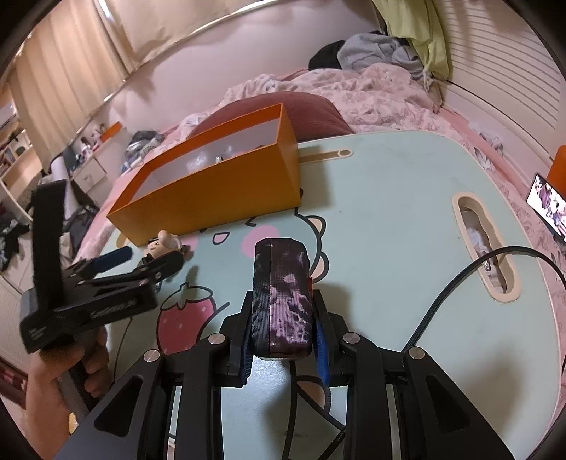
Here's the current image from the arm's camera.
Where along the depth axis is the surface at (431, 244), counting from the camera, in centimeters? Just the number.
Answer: 13.0
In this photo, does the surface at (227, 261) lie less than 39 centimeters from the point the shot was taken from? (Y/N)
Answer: Y.
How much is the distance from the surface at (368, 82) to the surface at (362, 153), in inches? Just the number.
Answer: 23.2
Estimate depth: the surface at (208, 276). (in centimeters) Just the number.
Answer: 18.0
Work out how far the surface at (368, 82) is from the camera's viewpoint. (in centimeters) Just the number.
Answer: 55.9
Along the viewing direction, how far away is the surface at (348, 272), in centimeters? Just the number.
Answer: 14.2
